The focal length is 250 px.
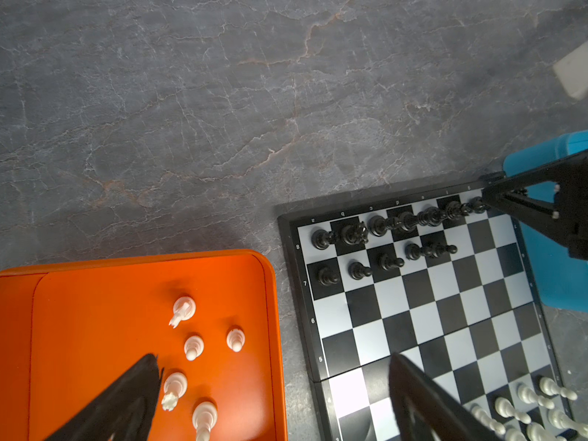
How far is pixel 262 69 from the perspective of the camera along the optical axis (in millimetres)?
260

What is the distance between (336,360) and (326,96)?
0.251 m

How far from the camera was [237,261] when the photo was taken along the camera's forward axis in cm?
22.1

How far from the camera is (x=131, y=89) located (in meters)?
0.219

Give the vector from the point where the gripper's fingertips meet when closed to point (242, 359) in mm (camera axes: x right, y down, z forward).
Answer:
(-37, 61, 117)

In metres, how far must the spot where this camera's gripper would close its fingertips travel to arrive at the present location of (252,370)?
0.140

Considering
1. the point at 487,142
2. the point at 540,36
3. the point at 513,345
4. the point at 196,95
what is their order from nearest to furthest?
the point at 196,95 → the point at 513,345 → the point at 487,142 → the point at 540,36

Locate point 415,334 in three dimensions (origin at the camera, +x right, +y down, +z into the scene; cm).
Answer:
(11.6, 10.4, 24.9)

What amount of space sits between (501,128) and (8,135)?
529mm

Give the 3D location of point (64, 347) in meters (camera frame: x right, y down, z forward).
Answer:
(-0.179, 0.092, 0.176)

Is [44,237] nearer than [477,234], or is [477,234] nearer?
[44,237]

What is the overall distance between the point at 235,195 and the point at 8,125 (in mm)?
194

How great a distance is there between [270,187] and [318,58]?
0.500 feet

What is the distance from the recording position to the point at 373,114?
0.291 m

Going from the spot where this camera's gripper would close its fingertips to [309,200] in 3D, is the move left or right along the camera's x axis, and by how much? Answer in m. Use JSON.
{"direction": "right", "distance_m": 0.023}

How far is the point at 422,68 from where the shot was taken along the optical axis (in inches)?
12.65

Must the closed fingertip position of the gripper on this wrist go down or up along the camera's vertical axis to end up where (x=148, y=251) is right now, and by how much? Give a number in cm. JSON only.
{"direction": "up", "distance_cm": 2.7}

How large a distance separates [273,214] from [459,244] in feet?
0.664

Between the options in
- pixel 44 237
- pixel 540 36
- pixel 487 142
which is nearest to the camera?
pixel 44 237

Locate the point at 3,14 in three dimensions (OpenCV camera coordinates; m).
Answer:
(-0.253, -0.168, 0.197)

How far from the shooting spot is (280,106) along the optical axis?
26.0cm

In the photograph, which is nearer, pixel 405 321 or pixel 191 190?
pixel 191 190

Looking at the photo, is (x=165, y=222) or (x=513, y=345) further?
(x=513, y=345)

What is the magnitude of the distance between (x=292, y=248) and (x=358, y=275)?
6.4 centimetres

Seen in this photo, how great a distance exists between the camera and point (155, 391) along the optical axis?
85mm

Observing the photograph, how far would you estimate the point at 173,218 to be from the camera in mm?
215

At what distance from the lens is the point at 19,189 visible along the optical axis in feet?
0.604
